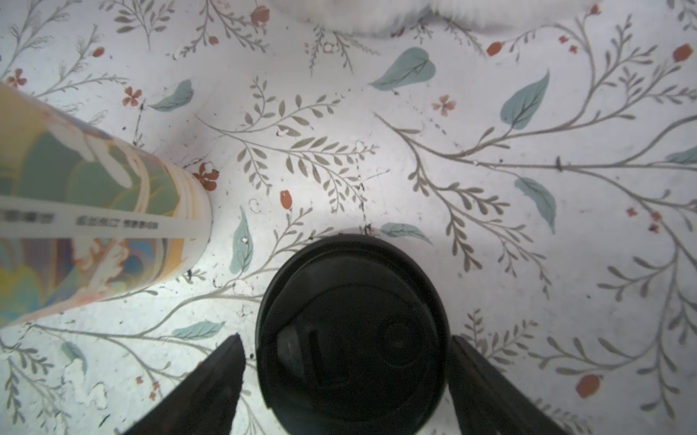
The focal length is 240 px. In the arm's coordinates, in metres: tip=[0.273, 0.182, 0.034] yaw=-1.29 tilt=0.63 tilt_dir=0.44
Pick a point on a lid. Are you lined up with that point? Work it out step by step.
Lid: at (352, 301)
Going straight down, the gripper lands at: (348, 348)
Gap right in the picture ≈ 0.002 m
Gap up in the picture ≈ 0.017 m
Picture right, in the arm's axes = (cos(yaw), sin(yaw)) = (cos(-1.29), sin(-1.29)) = (0.277, -0.961)
Picture up, in the arm's axes = (-sin(yaw), cos(yaw)) = (0.961, 0.277)
Move = gap right × picture right + gap up × picture up = 0.002 × (0.277, -0.961) + 0.017 × (0.961, 0.277) = (0.017, 0.003) m
Target = tip + move = (0.273, 0.182) + (0.017, 0.003) = (0.290, 0.185) m
Length of the move = √(0.017² + 0.003²) = 0.017 m
Lined up (within 0.02 m)? 0.017 < 0.02, so yes
